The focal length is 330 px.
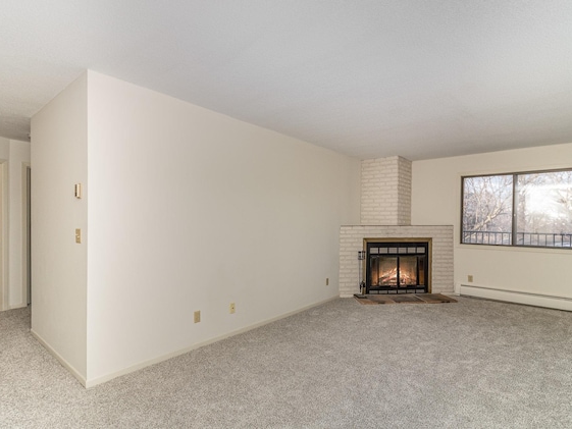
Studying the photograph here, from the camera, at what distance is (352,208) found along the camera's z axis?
579 cm

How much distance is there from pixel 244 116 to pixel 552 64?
103 inches

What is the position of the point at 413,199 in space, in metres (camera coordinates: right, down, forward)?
(2.36, -0.28, 6.16)

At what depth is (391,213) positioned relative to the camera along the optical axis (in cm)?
574

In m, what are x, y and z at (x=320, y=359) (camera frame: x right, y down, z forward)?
(0.31, 1.31, 3.01)

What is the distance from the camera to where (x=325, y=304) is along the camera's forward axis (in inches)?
197

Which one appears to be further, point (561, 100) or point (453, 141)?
point (453, 141)

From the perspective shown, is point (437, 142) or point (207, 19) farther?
point (437, 142)

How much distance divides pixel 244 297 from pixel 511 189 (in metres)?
4.58

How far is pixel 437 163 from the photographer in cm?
592

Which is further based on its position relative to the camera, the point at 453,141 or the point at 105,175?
the point at 453,141

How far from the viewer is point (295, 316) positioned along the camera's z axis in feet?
14.3

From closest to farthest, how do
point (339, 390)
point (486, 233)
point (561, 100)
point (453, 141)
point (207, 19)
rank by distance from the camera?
point (207, 19) → point (339, 390) → point (561, 100) → point (453, 141) → point (486, 233)

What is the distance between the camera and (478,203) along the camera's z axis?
222 inches

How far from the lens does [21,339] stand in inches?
132

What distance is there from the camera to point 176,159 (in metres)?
3.06

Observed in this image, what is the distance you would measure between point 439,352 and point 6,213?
18.2ft

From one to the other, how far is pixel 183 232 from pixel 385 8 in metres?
2.40

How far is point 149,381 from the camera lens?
8.41 feet

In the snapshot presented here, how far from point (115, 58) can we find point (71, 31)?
373 mm

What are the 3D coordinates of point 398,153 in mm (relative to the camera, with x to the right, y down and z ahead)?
(1836, -1003, 5450)

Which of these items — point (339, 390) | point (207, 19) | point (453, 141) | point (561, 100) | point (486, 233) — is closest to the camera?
point (207, 19)

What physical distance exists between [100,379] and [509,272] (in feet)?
18.6
